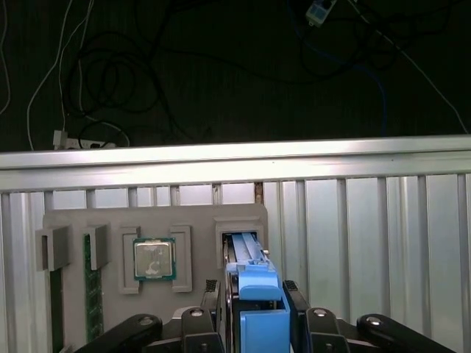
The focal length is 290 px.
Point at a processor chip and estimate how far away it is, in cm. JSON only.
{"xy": [154, 259], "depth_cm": 25.7}
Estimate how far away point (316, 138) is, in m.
1.130
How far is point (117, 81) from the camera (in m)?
1.115
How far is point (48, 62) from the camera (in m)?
1.118
